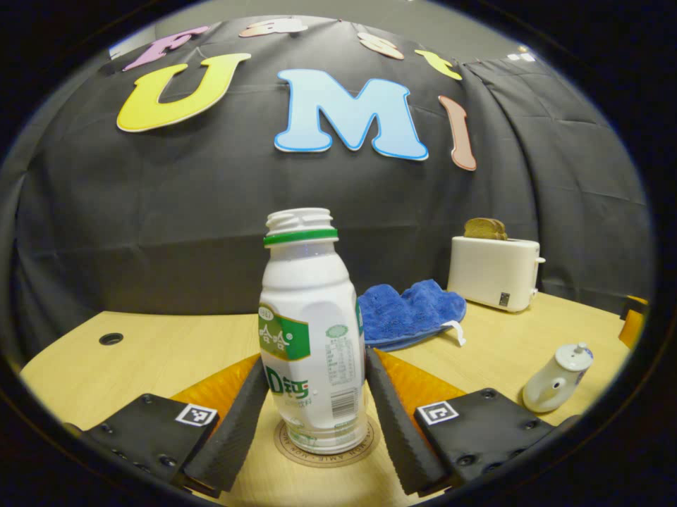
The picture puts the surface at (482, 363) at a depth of 23.0 centimetres.
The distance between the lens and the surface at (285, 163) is 42.8 centimetres.
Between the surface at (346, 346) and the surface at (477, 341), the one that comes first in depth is the surface at (346, 346).
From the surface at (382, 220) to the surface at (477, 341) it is 34.9 centimetres.
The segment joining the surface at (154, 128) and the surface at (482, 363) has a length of 82.1 centimetres.
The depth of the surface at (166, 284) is 37.7 centimetres.
